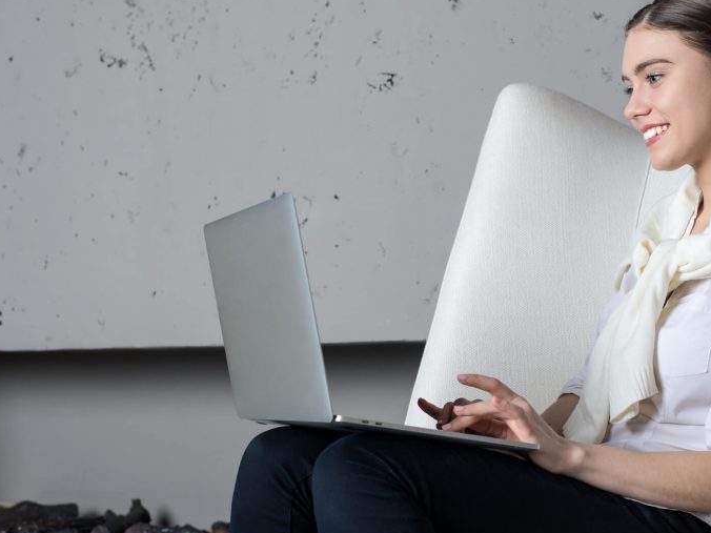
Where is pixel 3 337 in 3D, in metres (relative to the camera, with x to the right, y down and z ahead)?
(-0.85, 0.17, 2.73)

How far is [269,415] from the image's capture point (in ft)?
3.83

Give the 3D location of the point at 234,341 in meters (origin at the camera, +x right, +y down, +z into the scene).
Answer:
(-0.14, 0.08, 1.24)

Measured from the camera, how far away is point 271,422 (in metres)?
1.20

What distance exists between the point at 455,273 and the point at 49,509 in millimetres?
1652

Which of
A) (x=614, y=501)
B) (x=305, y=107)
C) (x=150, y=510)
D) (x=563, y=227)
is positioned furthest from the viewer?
(x=150, y=510)

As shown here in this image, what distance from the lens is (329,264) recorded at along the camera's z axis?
2.43 m

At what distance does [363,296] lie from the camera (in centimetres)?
239

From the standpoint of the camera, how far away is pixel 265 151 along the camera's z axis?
98.6 inches

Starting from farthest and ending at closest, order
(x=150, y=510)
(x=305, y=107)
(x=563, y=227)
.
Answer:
(x=150, y=510)
(x=305, y=107)
(x=563, y=227)

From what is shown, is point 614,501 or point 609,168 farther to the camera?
point 609,168

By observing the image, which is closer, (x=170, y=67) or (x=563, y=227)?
(x=563, y=227)

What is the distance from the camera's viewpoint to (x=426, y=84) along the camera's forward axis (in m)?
2.36

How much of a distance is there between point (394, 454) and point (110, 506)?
2.09 meters

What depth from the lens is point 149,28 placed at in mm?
2637

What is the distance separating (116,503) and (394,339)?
1.04 m

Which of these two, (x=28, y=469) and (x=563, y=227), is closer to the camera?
(x=563, y=227)

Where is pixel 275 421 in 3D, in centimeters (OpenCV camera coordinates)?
(-8, 16, 118)

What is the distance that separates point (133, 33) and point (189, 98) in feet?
0.77

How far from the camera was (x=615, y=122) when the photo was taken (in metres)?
1.75

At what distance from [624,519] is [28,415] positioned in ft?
7.58

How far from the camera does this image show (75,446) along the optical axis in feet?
9.93

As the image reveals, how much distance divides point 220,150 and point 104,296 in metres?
0.45
